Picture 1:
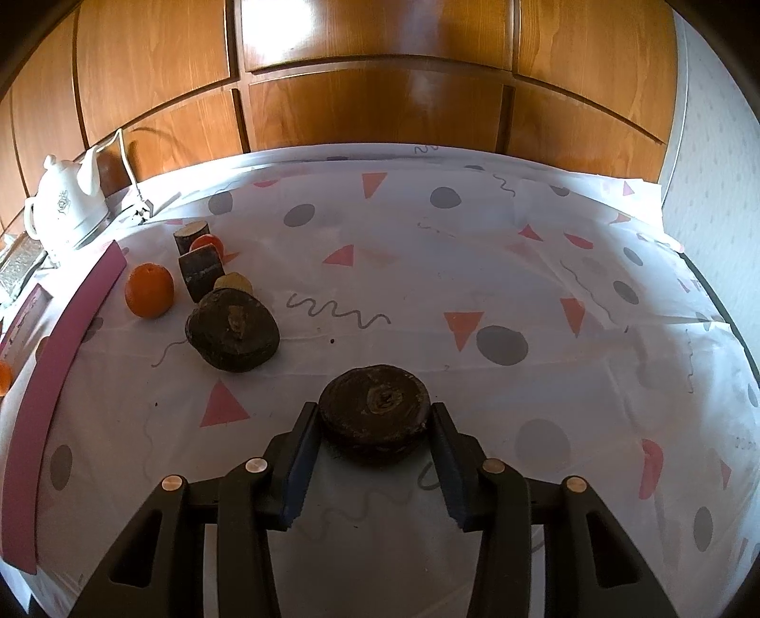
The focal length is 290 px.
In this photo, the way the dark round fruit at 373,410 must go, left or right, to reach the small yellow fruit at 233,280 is left.
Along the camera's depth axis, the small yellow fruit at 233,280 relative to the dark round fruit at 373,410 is farther.
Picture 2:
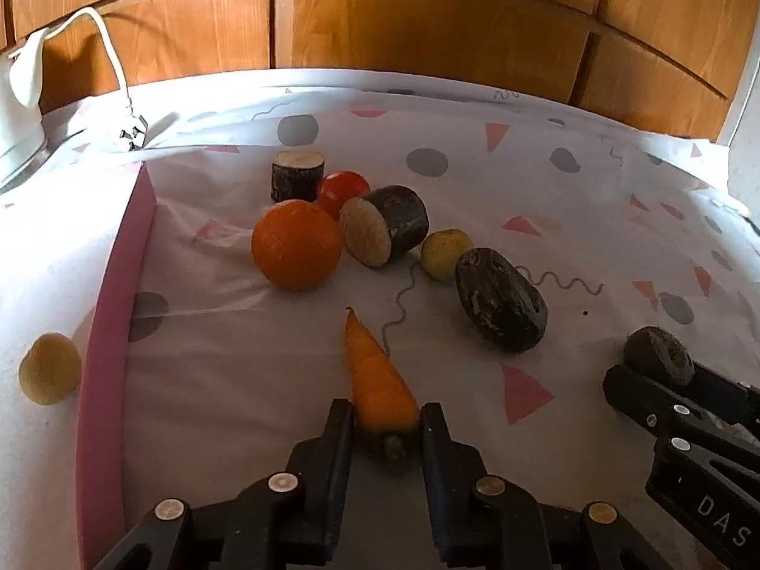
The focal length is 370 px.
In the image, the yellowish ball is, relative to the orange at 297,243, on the right.
